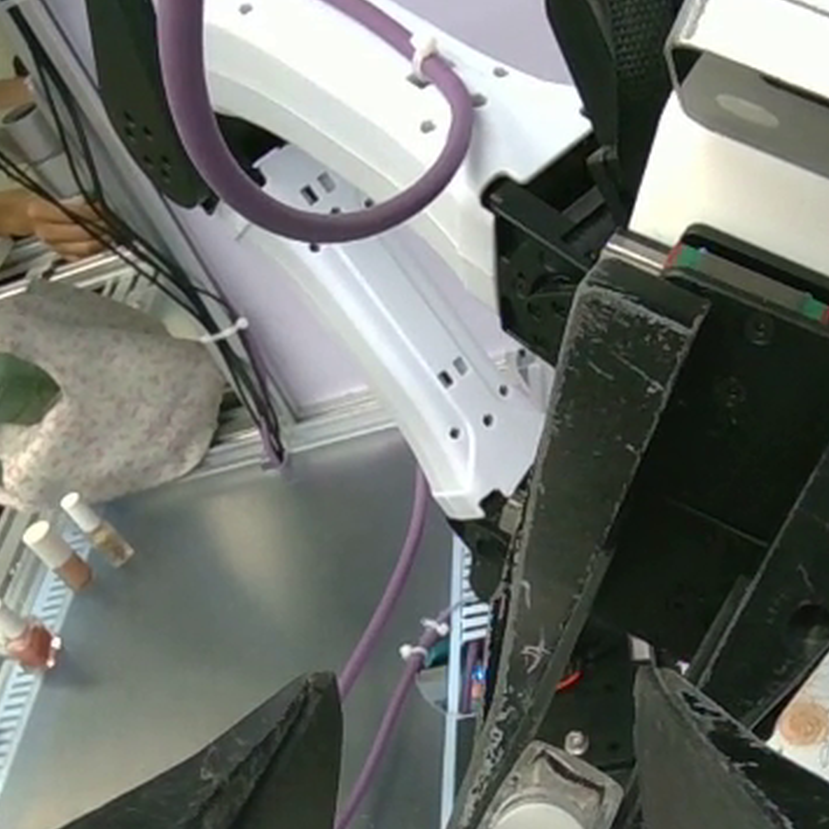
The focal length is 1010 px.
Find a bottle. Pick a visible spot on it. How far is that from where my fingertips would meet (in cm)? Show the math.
Where the fingertips would meet: at (485, 689), depth ~ 14.9 cm
Bottle: at (106, 540), depth ~ 81.4 cm
Ahead = object depth - fingertip depth = 81.4 - 14.9 = 66.5 cm
Right of the fingertips ~ -31.0 cm
Down from the fingertips ~ -3.8 cm
Total distance = sqrt(ahead**2 + right**2 + down**2) = sqrt(66.5**2 + (-31.0)**2 + (-3.8)**2) = 73.5 cm
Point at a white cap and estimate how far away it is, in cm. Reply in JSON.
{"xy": [45, 540], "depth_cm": 78.2}
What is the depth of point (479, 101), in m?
0.329
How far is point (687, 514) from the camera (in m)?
0.206
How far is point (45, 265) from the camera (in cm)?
130.5
